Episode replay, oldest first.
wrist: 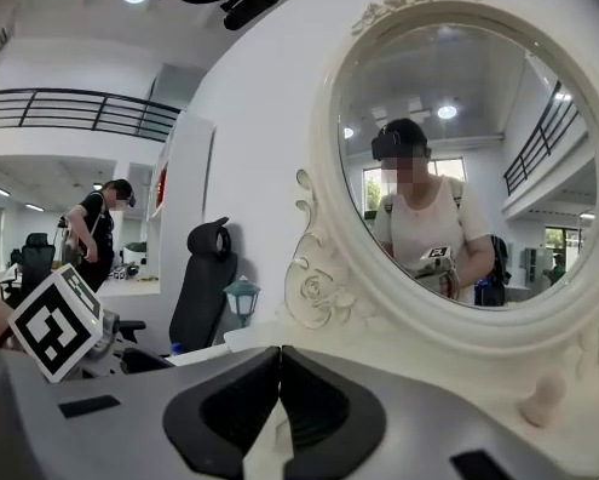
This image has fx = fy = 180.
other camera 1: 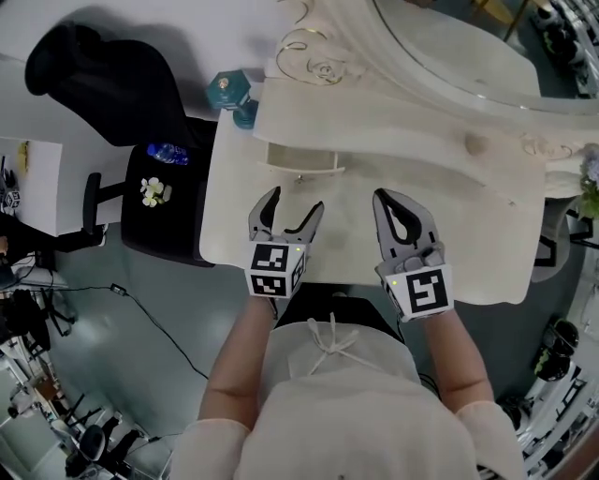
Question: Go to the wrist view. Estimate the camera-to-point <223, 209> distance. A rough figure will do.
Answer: 0.85 m

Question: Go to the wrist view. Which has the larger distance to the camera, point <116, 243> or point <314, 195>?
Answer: point <116, 243>

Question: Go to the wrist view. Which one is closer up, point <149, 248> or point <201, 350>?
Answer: point <201, 350>

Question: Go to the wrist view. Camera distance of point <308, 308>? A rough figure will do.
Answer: 0.32 m

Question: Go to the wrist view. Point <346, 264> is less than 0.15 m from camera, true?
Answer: no

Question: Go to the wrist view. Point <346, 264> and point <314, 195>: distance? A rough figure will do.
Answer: 0.14 m

